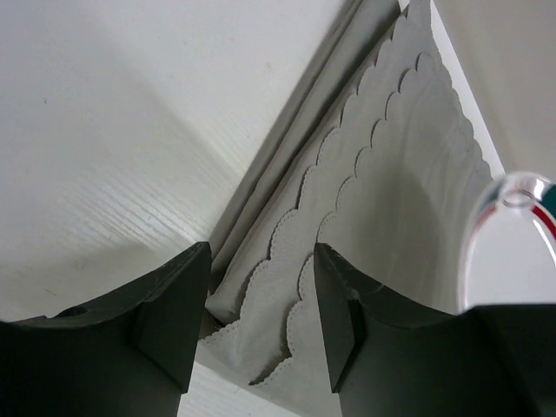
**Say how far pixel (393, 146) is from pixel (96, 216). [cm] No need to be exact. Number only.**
25

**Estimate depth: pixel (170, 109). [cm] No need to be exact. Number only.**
18

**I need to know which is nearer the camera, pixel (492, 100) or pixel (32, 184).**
pixel (32, 184)

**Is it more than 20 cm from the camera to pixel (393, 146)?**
Yes.

